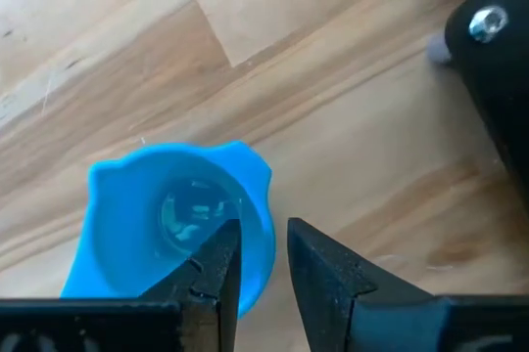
Compared with the fingertips, the light blue cup at pixel <174, 225> sits off to the side by 1.5 inches left.
In the pointing direction, the distance still to close between the jaws and the light blue cup at pixel <174, 225> is 1.1 inches.
